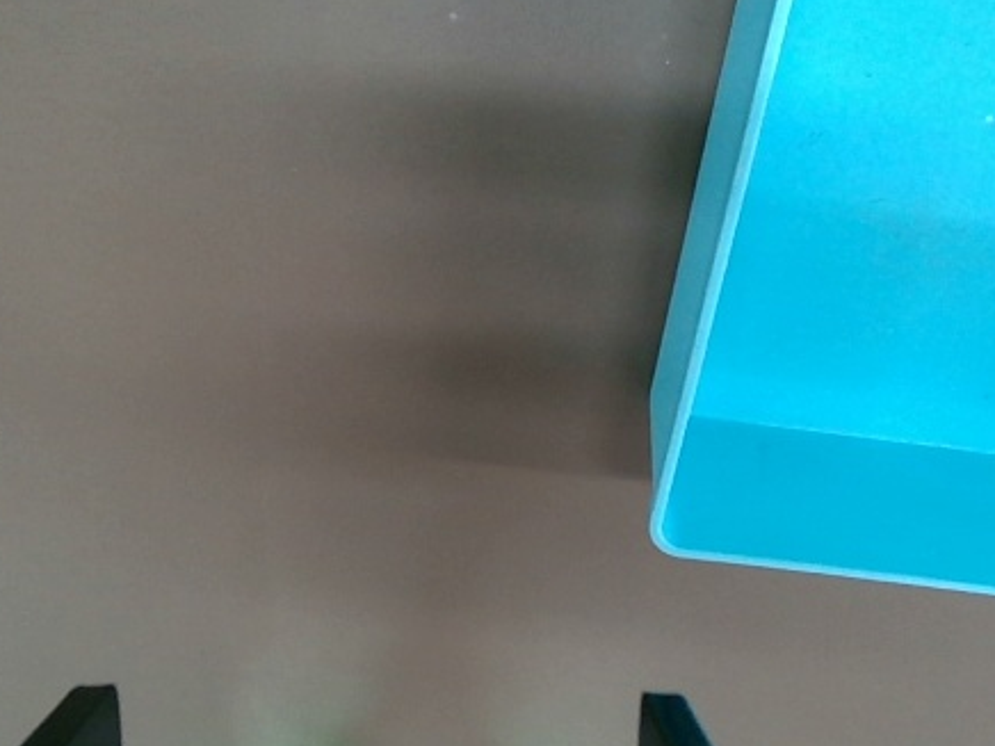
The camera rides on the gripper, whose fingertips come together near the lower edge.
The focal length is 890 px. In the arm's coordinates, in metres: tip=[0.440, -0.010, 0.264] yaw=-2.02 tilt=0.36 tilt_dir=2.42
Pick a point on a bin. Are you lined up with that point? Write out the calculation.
Bin: at (943, 188)
Spot straight below the gripper: (474, 265)
Gap right in the picture ≈ 0.195 m
Gap up in the picture ≈ 0.040 m
Picture right, in the arm's axes = (cos(yaw), sin(yaw)) = (cos(-2.02), sin(-2.02)) = (-0.434, -0.901)
Picture up, in the arm's axes = (-sin(yaw), cos(yaw)) = (0.901, -0.434)
Move = gap right * picture right + gap up * picture up = 0.195 * (-0.434, -0.901) + 0.040 * (0.901, -0.434) = (-0.049, -0.193) m
Target = tip + move = (0.440, -0.010) + (-0.049, -0.193) = (0.391, -0.203) m
Distance to move = sqrt((-0.049)^2 + (-0.193)^2) = 0.199 m
Lined up (within 0.02 m)? 0.199 >= 0.02, so no
